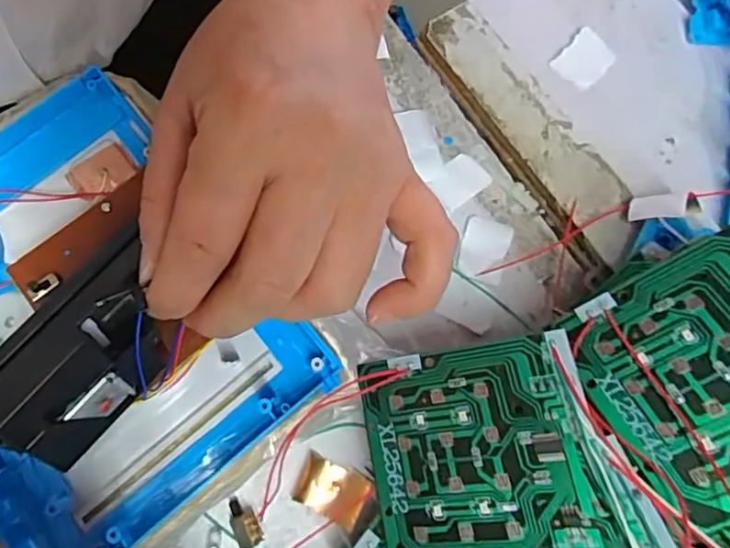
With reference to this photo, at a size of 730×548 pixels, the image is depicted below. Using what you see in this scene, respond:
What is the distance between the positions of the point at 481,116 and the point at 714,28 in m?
0.11

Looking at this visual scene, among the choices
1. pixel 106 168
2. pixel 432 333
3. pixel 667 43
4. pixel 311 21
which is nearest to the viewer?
pixel 311 21

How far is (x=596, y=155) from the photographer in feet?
0.96

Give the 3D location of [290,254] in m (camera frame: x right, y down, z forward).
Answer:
(-0.022, -0.006, 0.173)

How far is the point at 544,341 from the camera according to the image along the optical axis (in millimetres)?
219

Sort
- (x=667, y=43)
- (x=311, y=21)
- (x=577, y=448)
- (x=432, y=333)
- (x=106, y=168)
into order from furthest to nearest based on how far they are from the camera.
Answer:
(x=667, y=43) > (x=432, y=333) > (x=106, y=168) > (x=577, y=448) > (x=311, y=21)

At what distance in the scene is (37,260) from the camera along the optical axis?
0.22 meters

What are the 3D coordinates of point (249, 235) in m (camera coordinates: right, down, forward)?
(-0.033, -0.011, 0.168)

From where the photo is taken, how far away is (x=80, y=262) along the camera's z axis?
22.1 cm

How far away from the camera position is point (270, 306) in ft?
0.58

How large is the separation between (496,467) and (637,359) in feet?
0.19

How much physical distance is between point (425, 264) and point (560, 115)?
14.0 cm

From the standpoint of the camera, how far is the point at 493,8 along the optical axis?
29.7cm

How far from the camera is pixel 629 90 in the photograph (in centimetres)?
30.4

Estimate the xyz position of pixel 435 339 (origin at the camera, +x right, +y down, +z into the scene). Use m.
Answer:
(0.028, 0.028, 0.281)

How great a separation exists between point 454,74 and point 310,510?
20.7 centimetres

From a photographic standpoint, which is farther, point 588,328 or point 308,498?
point 308,498

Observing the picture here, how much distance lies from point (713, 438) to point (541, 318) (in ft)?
0.28

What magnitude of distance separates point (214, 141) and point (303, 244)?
3.9cm

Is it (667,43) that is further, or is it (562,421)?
(667,43)

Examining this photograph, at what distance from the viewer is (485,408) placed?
22.2 cm

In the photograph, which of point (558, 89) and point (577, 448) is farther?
point (558, 89)

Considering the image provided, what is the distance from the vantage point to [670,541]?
0.20m
